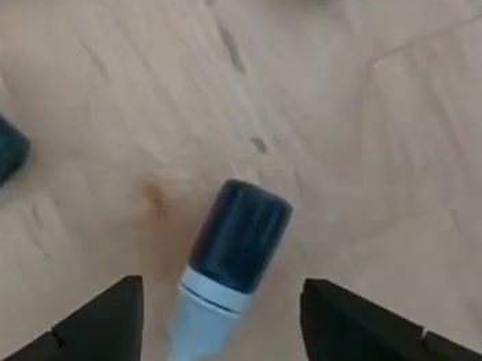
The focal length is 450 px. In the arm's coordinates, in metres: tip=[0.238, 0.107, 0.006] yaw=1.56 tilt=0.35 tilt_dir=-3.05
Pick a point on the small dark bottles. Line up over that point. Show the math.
Small dark bottles: at (232, 261)
Where the gripper would land: (219, 291)
Offset right in the image: about 0.003 m
Offset up in the image: about 0.007 m
Image right, in the arm's axes = (cos(yaw), sin(yaw)) = (cos(1.56), sin(1.56)) = (0.011, 1.000)
Image up, in the arm's axes = (-sin(yaw), cos(yaw)) = (-1.000, 0.011)
Move = offset right * image right + offset up * image up = 0.003 * (0.011, 1.000) + 0.007 * (-1.000, 0.011) = (-0.007, 0.003) m
Target = tip + move = (0.238, 0.107) + (-0.007, 0.003) = (0.231, 0.110) m
Distance to move = sqrt((-0.007)^2 + 0.003^2) = 0.008 m
Lined up to begin with (within 0.02 m)? 0.008 < 0.02, so yes
